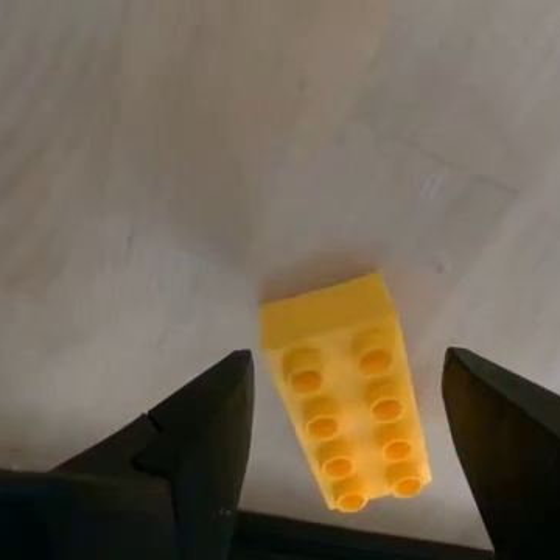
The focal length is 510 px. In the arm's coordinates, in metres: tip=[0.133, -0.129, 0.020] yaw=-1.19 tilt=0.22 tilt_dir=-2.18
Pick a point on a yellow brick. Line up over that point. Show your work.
Yellow brick: pixel (343, 408)
Spot straight below the gripper: (338, 341)
Gap right in the image ≈ 0.002 m
Gap up in the image ≈ -0.020 m
Image right, in the arm's axes = (cos(yaw), sin(yaw)) = (cos(-1.19), sin(-1.19)) = (0.372, -0.928)
Image up, in the arm's axes = (-sin(yaw), cos(yaw)) = (0.928, 0.372)
Move = gap right × image right + gap up × image up = 0.002 × (0.372, -0.928) + (-0.020) × (0.928, 0.372) = (-0.018, -0.009) m
Goal = tip + move = (0.133, -0.129) + (-0.018, -0.009) = (0.115, -0.138) m
Distance to move = √((-0.018)² + (-0.009)²) = 0.02012 m
Already lined up (within 0.02 m)? 0.02012 ≥ 0.02, so no
